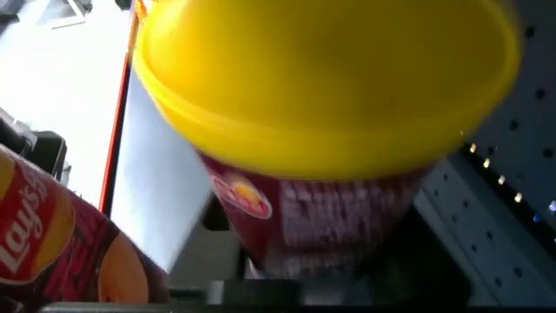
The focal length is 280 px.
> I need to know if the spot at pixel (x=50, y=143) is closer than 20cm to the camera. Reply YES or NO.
NO
